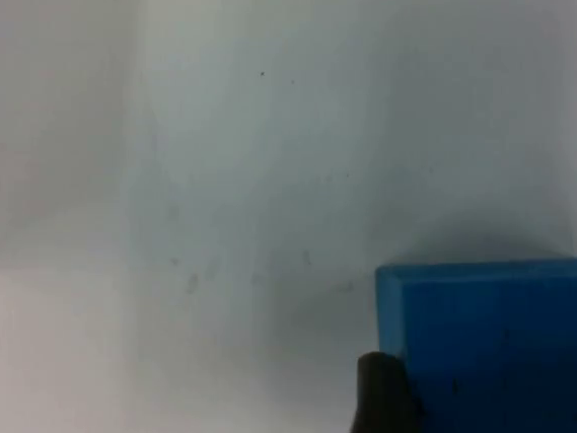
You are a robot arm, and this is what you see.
Please tell me the depth of the spot at [440, 354] as seen from the camera. In meters, please. Format: JSON
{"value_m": 0.105}
does the spot at [479, 401] exceed 0.2 metres in distance from the camera
Format: JSON
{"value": false}
Please tell me the depth of the spot at [217, 43] as seen from the camera. In meters, please. Format: JSON
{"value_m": 0.154}
